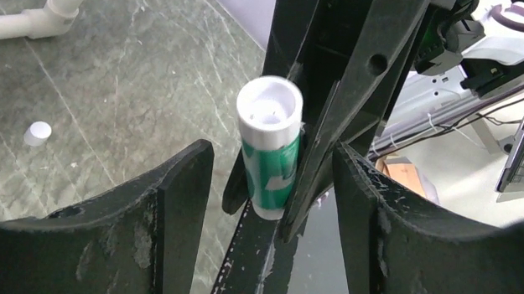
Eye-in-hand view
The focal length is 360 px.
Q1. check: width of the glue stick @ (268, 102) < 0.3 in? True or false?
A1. false

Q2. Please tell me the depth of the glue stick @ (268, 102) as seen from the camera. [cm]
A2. roughly 10.7 cm

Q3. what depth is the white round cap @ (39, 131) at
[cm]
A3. roughly 37.1 cm

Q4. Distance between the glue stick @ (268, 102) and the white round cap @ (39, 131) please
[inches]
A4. roughly 14.3 in

